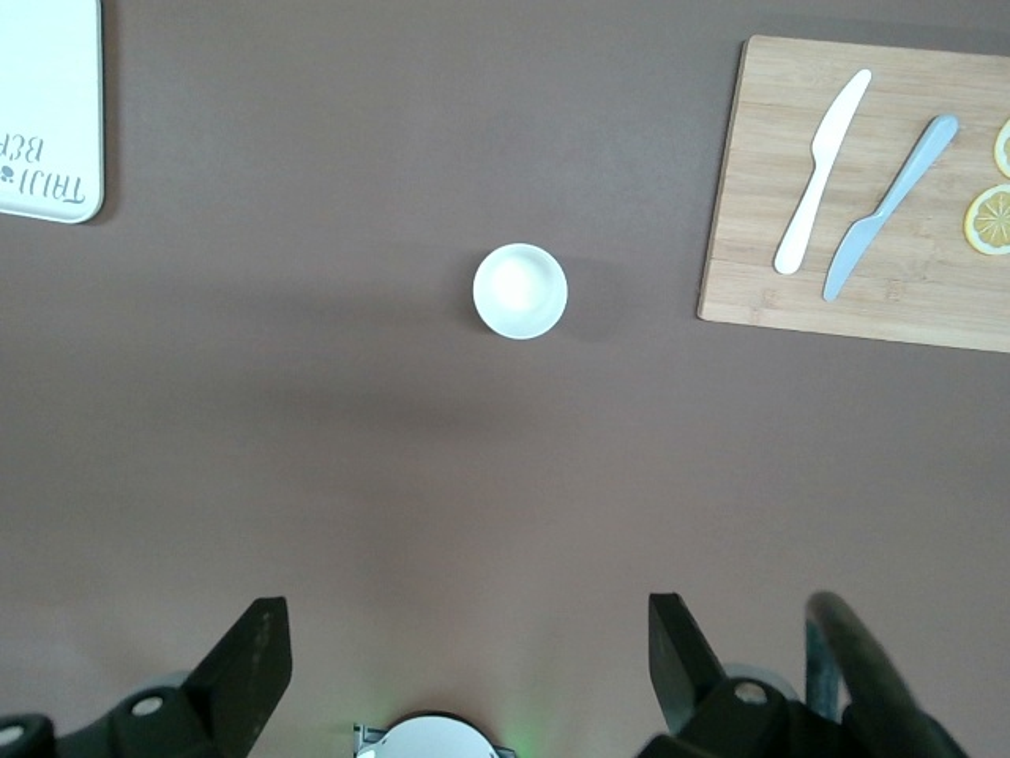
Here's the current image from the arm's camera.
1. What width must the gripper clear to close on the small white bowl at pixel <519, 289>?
3.0 inches.
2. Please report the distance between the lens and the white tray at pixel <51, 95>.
21.5 inches.
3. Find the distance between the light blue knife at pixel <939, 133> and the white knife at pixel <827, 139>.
3.6 inches.
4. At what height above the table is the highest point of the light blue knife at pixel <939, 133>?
0.6 inches.
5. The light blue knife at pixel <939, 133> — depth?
20.0 inches.
